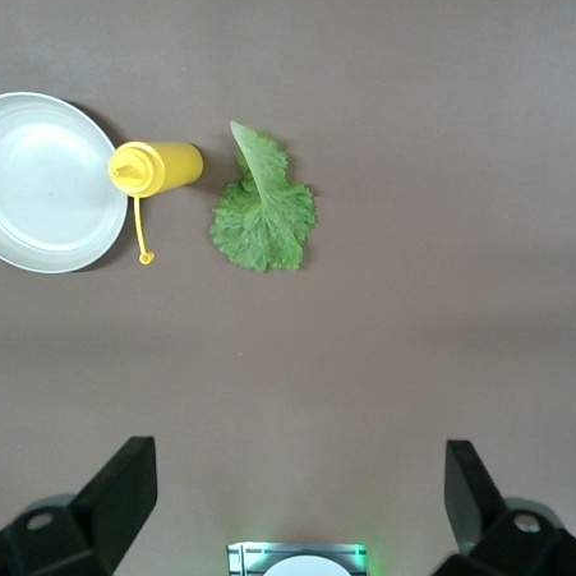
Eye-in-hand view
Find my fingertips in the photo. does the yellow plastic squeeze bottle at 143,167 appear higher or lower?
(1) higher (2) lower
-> 1
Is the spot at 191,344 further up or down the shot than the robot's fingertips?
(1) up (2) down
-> 1
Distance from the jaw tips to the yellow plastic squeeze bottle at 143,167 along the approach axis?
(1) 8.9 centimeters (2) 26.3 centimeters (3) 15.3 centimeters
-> 2
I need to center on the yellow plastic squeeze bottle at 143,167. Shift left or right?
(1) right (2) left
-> 2
